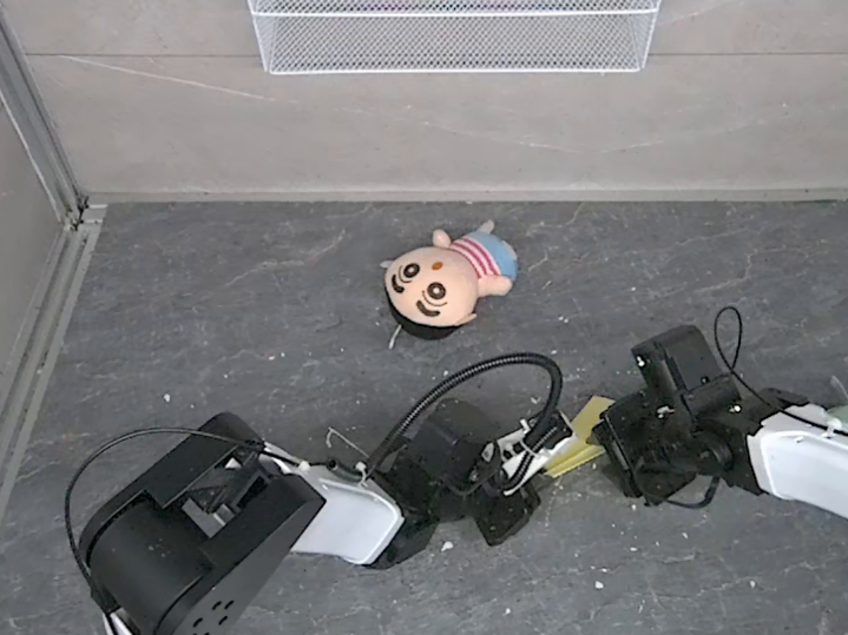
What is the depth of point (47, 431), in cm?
100.3
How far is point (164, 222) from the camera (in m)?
1.214
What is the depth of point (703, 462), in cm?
69.5
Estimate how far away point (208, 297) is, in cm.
111.7
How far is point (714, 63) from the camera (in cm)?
110.5
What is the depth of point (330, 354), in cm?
106.7
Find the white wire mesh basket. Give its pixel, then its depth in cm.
(310, 11), 95.8 cm
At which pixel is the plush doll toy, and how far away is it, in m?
(435, 289), 1.024 m
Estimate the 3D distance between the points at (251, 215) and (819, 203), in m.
0.817
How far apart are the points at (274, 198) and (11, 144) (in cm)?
35.0
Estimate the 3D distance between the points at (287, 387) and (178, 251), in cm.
27.6
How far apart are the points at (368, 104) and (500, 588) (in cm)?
64.1
